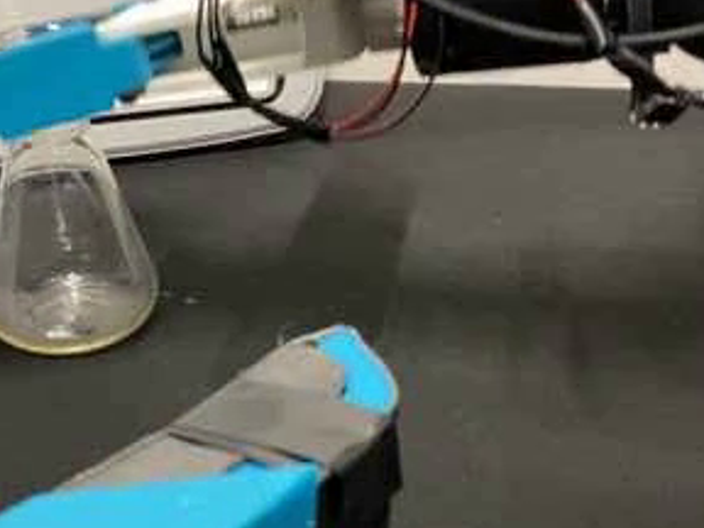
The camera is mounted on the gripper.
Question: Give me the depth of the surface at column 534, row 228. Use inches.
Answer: approx. 22.7 in

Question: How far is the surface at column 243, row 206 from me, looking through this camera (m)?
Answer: approx. 0.607 m

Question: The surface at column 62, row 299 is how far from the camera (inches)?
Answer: approx. 17.7 in

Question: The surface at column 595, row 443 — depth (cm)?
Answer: approx. 40.4 cm

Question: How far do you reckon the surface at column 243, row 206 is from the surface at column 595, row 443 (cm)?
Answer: approx. 26.6 cm

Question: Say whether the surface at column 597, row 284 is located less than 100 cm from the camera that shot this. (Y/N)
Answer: Y

